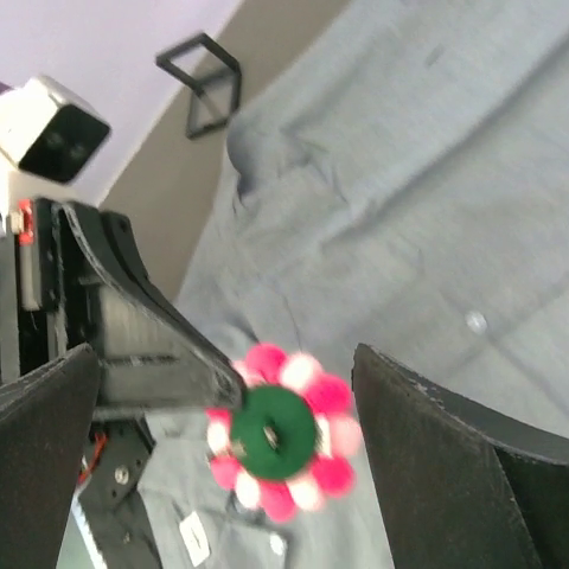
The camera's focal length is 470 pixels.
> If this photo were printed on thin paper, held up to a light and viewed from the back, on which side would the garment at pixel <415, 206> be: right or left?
Left
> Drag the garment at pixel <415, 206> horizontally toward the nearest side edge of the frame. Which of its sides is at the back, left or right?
Left
